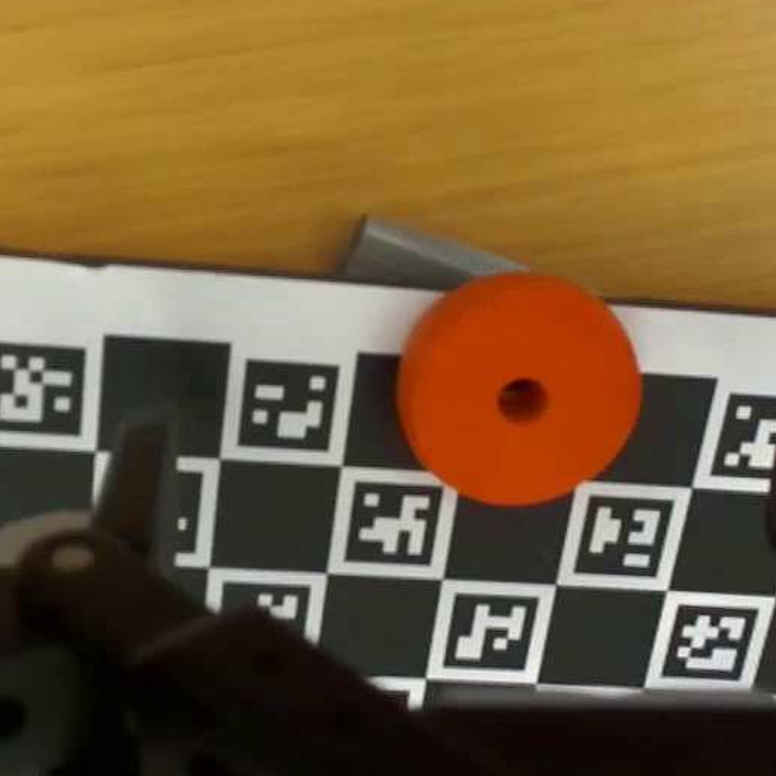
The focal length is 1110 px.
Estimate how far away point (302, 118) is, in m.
0.19
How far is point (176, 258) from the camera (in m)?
0.19
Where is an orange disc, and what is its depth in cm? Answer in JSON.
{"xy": [516, 366], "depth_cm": 17.1}
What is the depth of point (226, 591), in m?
0.19
